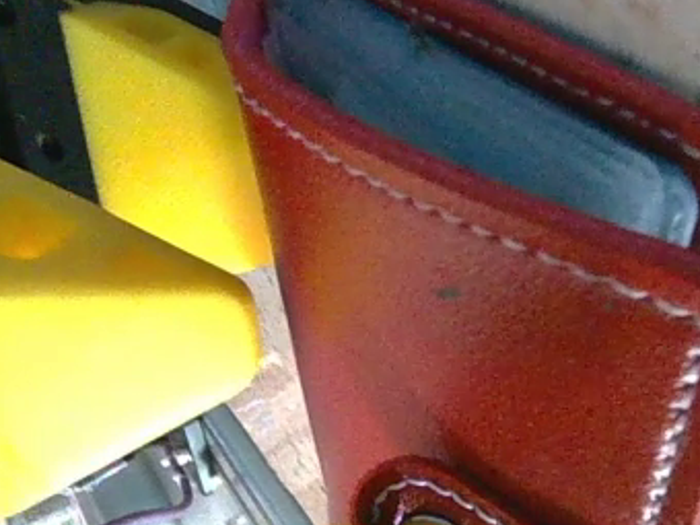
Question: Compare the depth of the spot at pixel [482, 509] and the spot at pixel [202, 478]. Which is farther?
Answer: The spot at pixel [202, 478]

